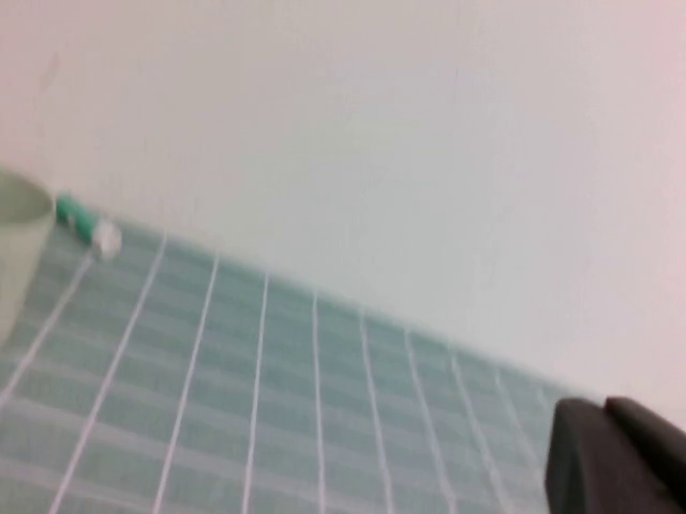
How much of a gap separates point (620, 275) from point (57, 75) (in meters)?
0.570

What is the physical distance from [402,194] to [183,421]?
0.309 meters

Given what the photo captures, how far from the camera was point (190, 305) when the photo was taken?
0.539 meters

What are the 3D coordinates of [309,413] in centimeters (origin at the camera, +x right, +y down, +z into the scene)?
(-1.9, 11.1, 48.3)

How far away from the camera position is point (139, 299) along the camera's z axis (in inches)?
20.30

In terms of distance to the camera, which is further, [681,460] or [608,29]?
[608,29]

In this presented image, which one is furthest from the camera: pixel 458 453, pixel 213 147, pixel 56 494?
pixel 213 147

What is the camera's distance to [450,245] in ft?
2.123

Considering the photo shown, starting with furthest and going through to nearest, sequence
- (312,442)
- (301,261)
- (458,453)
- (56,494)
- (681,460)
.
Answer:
(301,261) → (458,453) → (312,442) → (56,494) → (681,460)

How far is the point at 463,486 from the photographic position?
0.491m

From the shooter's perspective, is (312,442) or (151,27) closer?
(312,442)

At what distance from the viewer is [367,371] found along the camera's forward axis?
570 millimetres

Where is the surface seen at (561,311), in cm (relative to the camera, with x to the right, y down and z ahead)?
(23.9, 4.9, 68.9)

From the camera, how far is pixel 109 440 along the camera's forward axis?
380 millimetres

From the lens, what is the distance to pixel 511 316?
2.253 ft

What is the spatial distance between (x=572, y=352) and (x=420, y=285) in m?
0.194

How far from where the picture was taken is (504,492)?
50.9cm

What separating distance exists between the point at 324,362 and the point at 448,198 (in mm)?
203

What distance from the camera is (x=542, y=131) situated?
60.4cm

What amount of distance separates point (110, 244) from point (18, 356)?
0.160 meters

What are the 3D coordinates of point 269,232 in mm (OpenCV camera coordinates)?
(-63, -32, 627)

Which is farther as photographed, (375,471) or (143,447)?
(375,471)

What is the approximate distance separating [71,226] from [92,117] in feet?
0.323
